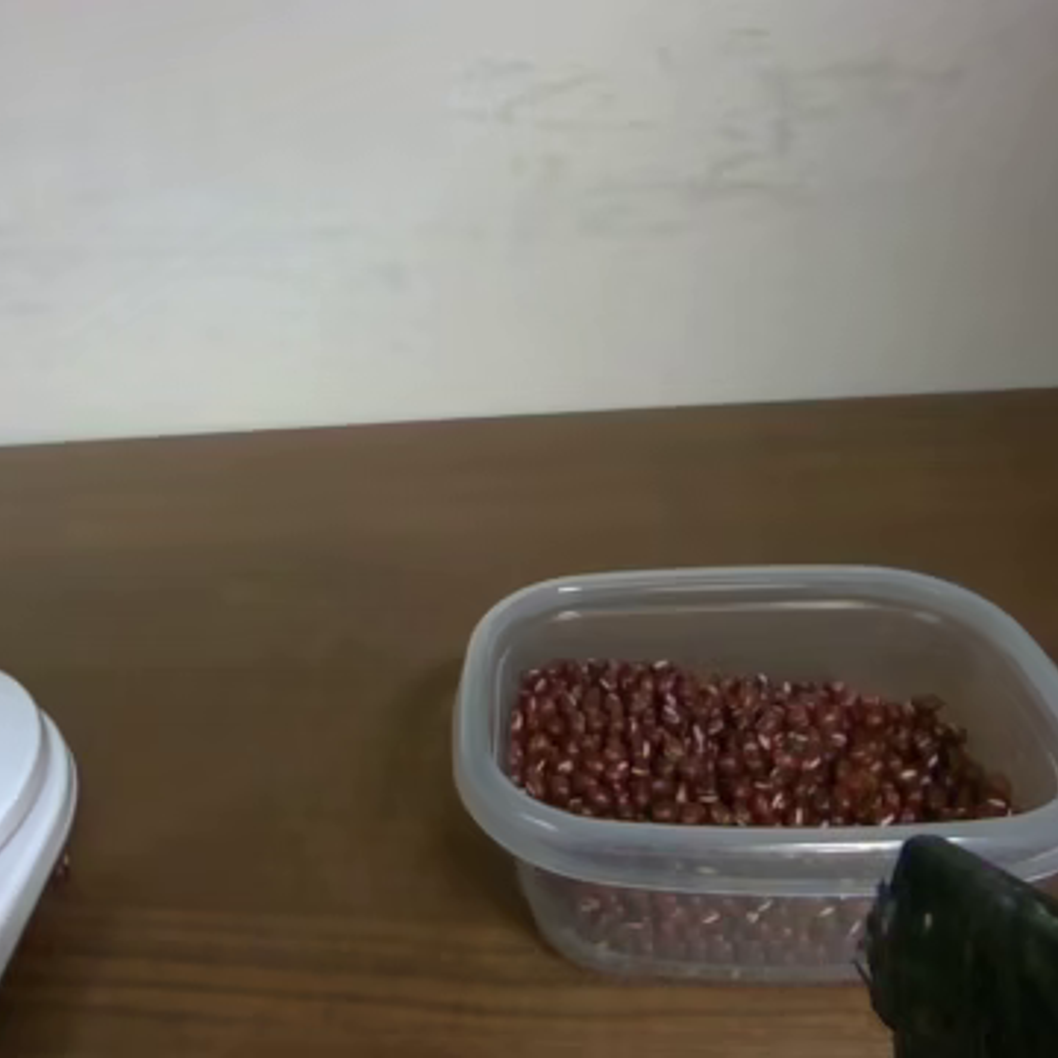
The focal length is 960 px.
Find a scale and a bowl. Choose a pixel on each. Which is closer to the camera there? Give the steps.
Scale: at (1, 797), depth ≈ 30.5 cm
Bowl: at (665, 900), depth ≈ 23.9 cm
Comparison: 23.9 < 30.5
Closer: bowl
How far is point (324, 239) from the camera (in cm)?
58.6
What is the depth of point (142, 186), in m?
0.578
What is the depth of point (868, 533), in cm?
46.5
